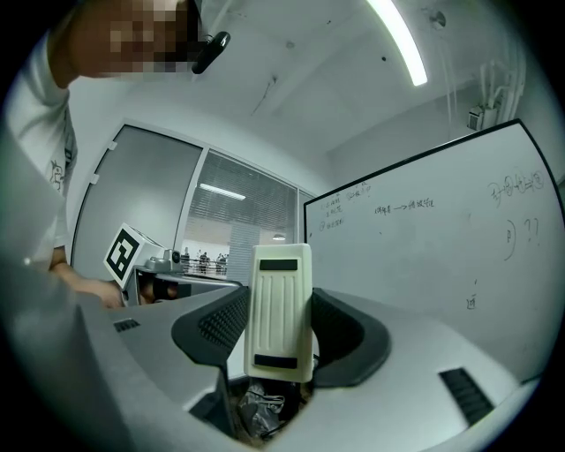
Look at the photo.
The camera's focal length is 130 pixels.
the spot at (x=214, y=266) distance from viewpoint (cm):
106
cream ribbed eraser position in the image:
(x=281, y=312)
